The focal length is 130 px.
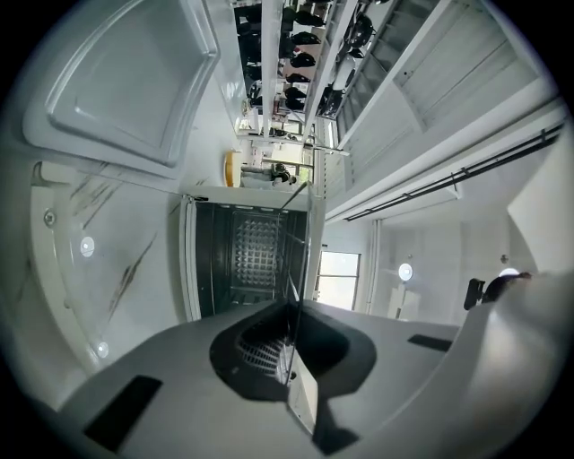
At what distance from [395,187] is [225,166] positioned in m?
2.39

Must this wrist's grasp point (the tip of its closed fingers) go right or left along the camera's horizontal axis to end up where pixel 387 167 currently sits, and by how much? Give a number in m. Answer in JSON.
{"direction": "right", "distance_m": 1.472}

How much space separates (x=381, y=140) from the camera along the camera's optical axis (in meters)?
1.97

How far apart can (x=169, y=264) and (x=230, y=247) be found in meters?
0.28

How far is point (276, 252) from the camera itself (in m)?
0.50

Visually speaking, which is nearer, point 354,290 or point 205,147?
point 205,147

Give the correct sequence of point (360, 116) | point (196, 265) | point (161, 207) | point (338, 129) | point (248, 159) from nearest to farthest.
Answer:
point (161, 207) → point (196, 265) → point (360, 116) → point (338, 129) → point (248, 159)

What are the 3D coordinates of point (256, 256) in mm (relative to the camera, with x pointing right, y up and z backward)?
(-108, -93, -497)

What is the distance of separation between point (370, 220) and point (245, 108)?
541.3cm

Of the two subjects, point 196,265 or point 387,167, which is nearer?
point 196,265

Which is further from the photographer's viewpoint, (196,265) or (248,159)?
(248,159)

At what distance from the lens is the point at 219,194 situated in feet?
0.73

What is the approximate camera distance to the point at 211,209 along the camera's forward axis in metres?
0.28

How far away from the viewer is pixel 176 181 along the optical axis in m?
0.20

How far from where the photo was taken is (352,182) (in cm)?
296.4

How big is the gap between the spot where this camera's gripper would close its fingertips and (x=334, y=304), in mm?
5627

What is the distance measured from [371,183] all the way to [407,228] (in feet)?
11.68

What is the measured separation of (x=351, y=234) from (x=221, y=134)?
519.6cm

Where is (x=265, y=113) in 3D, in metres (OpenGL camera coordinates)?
(-0.193, 1.164, -1.069)

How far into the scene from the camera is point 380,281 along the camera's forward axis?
4269 mm

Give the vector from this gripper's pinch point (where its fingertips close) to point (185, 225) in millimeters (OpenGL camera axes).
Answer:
(-191, 66, -104)

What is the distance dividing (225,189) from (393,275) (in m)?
5.88

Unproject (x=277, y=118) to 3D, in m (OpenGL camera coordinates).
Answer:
(-0.091, 1.282, -1.266)

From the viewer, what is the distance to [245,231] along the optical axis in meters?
0.48

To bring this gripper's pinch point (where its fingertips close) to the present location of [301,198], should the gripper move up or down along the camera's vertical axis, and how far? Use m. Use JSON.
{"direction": "up", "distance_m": 0.112}

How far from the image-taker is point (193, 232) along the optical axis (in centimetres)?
23.3

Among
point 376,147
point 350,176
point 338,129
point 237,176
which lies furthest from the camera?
point 350,176
